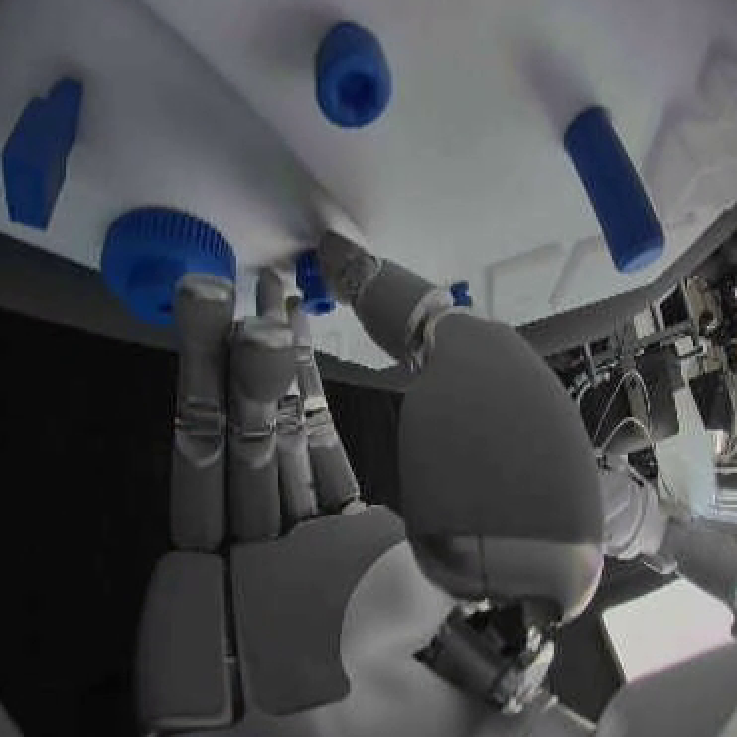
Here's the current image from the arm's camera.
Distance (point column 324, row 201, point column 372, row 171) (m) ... 0.026
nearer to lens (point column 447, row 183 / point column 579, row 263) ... point column 447, row 183
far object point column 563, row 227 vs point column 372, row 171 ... point column 563, row 227
